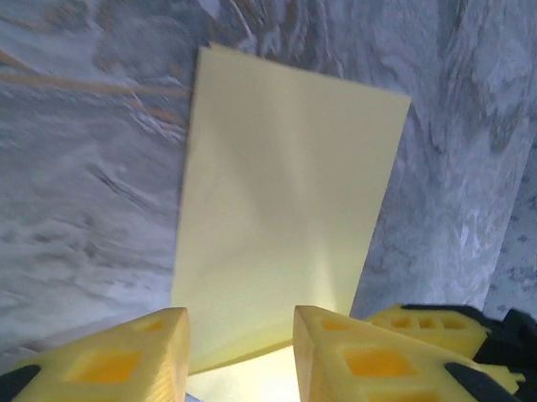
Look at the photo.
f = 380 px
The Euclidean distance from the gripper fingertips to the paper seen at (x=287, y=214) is 62 millimetres.
